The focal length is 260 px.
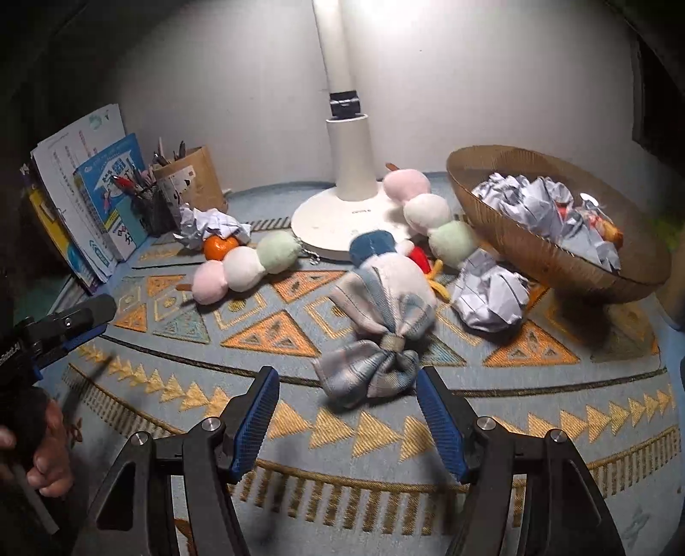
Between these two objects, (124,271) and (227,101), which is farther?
(124,271)

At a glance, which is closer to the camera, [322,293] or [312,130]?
[322,293]

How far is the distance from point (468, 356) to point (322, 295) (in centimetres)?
12.5

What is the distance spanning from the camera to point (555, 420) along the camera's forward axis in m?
0.117

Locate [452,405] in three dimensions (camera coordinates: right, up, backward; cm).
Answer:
(3.8, -3.6, -8.3)

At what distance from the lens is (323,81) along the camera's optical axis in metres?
0.250

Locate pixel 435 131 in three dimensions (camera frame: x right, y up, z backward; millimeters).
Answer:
(117, 224, -277)

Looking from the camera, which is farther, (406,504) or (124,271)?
(124,271)

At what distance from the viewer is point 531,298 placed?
0.185 metres

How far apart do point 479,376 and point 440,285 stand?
7.7 cm

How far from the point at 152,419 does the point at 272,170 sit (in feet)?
1.202

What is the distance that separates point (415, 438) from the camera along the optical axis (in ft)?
0.437

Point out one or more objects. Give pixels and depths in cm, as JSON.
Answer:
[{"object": "basket", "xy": [534, 252], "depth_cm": 13.9}, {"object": "bow-tied plush rabbit", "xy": [377, 308], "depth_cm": 15.0}, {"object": "lamp", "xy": [338, 223], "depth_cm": 26.6}, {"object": "patterned mat", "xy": [299, 410], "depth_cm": 15.5}]

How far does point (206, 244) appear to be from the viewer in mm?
252

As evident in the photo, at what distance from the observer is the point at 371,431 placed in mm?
141

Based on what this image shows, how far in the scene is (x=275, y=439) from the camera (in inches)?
5.64

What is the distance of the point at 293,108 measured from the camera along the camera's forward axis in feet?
0.929

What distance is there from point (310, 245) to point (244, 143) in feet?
0.790
